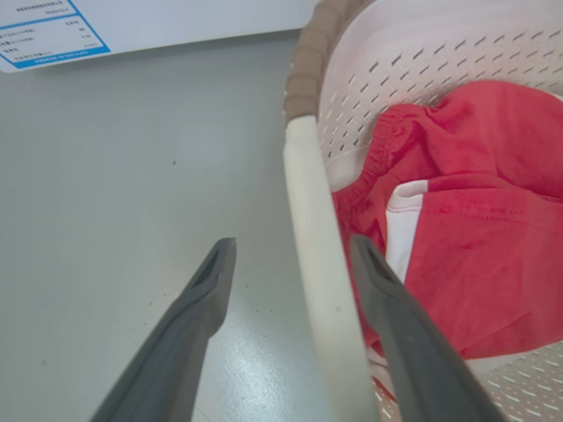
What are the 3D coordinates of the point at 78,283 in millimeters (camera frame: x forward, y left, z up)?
(201, 140, -50)

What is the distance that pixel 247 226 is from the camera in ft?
0.668

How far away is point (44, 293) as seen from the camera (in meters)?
0.201

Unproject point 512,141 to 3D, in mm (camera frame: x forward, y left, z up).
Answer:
(154, -133, 40)

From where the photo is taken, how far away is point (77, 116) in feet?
0.694

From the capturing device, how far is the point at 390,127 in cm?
16.2

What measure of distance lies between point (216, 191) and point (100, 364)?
0.139 metres

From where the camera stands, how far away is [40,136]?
21.1cm

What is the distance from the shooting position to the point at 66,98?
0.213 metres

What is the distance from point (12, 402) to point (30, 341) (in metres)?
0.044

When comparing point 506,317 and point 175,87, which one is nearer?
point 506,317

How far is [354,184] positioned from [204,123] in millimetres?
116

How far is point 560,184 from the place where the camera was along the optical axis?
0.150 m

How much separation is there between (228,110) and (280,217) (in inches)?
3.45

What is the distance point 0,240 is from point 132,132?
0.397 feet

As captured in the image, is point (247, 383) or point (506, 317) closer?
point (506, 317)

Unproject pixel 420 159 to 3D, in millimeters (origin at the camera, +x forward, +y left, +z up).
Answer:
(158, -79, 30)

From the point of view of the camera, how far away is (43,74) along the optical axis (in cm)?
21.4

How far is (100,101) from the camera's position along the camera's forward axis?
21.2cm

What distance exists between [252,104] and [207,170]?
5.9 centimetres
